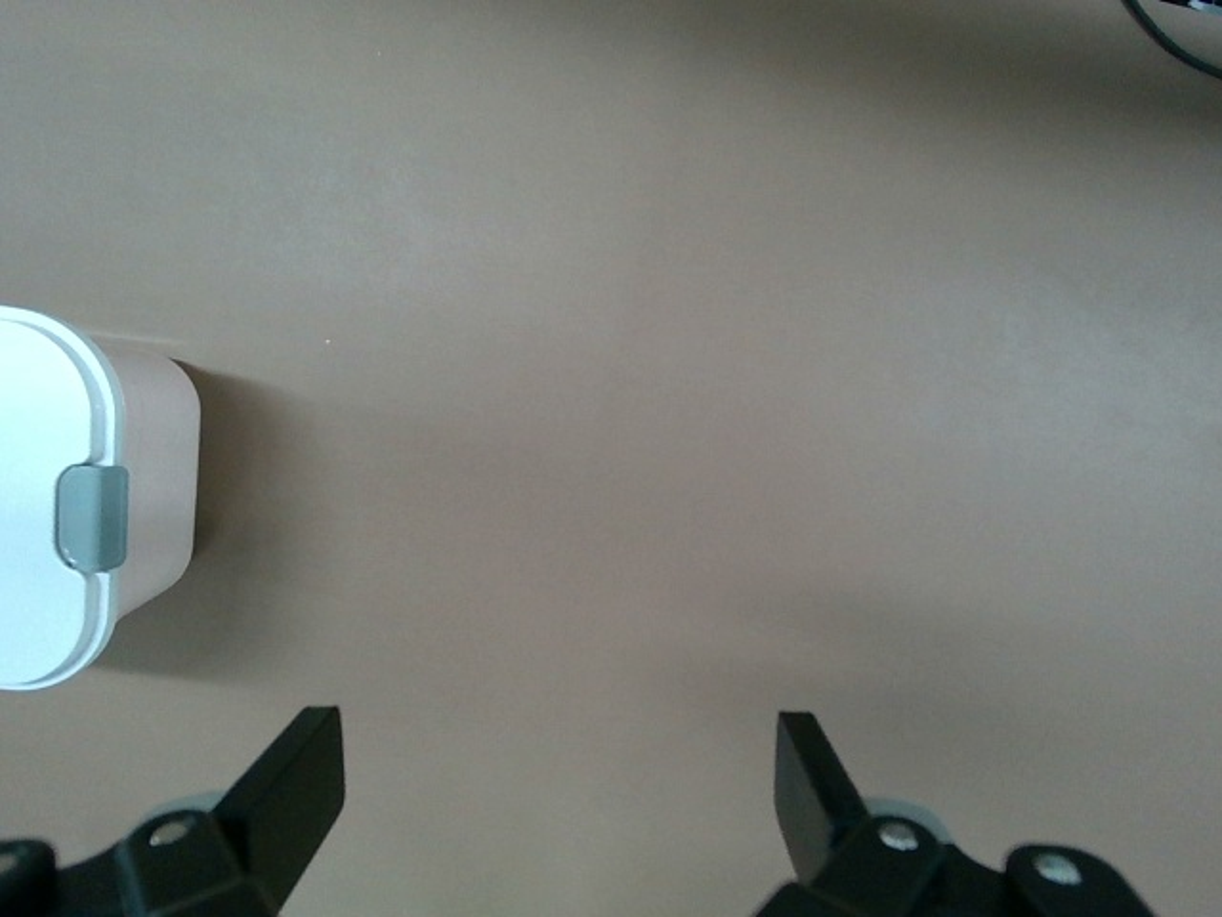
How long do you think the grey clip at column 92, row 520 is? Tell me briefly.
About 6.7 centimeters, I think.
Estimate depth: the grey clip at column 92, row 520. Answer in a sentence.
The depth is 44.5 centimeters.
